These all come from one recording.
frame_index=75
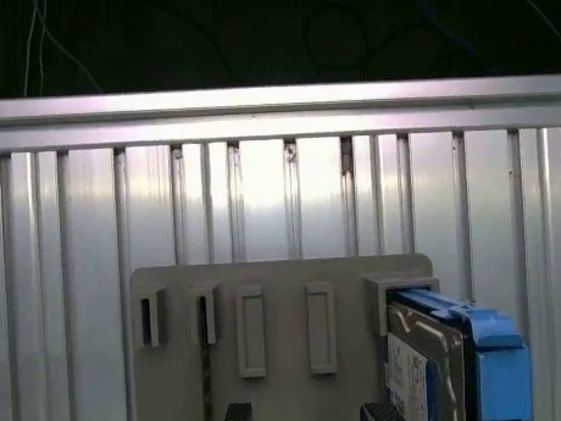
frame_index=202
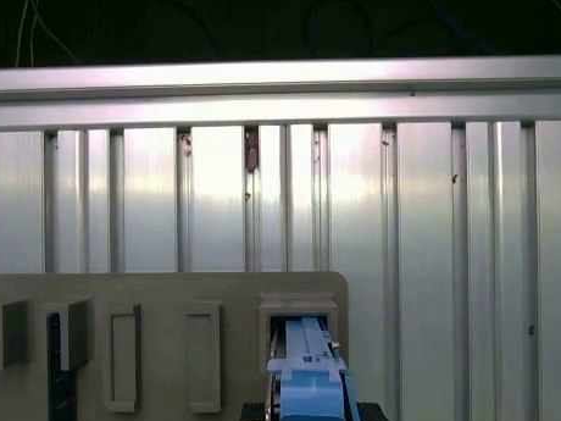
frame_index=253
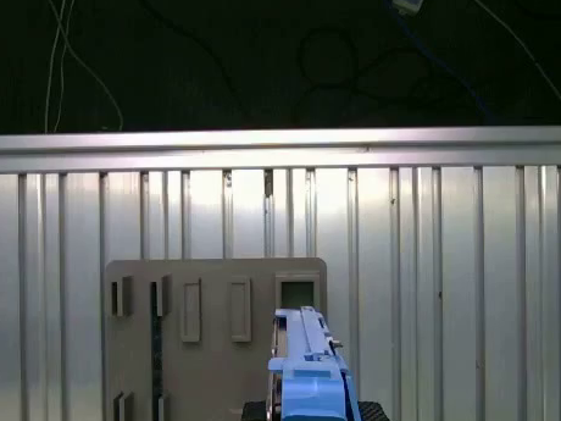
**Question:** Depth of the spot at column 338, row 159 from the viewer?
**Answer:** About 46.2 cm.

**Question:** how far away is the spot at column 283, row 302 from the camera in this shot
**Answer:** About 42.7 cm.

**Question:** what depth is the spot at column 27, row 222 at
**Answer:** About 46.3 cm.

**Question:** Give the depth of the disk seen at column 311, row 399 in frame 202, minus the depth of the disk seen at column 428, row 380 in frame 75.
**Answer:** -9.9 cm.

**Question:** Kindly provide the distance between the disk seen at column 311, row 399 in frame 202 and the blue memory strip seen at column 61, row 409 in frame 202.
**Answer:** About 19.0 cm.

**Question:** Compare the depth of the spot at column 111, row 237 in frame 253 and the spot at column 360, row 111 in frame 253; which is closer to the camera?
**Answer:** The spot at column 111, row 237 in frame 253.

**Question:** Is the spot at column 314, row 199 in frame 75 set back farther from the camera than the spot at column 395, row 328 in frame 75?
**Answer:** Yes.

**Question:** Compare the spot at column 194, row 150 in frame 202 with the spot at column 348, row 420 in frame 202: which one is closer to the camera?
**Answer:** The spot at column 348, row 420 in frame 202.

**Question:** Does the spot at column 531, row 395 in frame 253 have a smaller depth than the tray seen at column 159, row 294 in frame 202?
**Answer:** No.

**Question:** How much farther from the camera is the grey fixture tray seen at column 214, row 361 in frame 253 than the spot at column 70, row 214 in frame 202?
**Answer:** 15.9 cm.

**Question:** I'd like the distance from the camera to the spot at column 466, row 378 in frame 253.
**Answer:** About 44.7 cm.

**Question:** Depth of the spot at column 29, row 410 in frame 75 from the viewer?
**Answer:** About 32.5 cm.

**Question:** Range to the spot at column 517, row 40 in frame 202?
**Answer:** About 109.9 cm.

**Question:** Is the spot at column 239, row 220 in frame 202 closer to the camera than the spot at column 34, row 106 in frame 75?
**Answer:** Yes.

